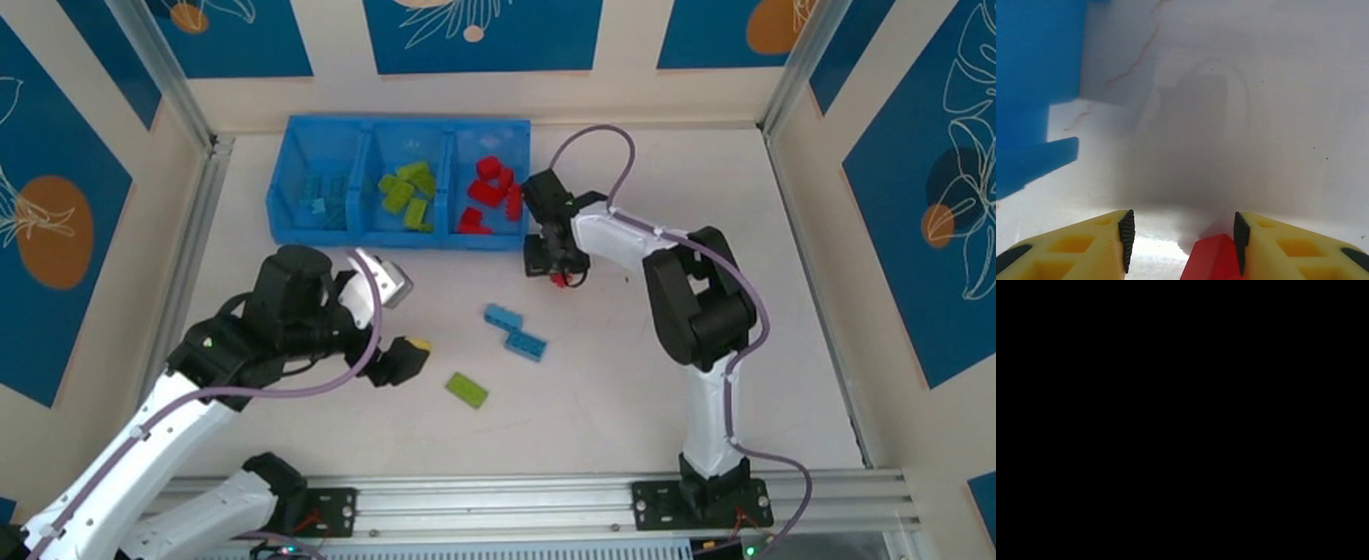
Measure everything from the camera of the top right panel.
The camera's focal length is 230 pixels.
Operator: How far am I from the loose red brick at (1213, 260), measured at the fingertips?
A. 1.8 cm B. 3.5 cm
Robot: A
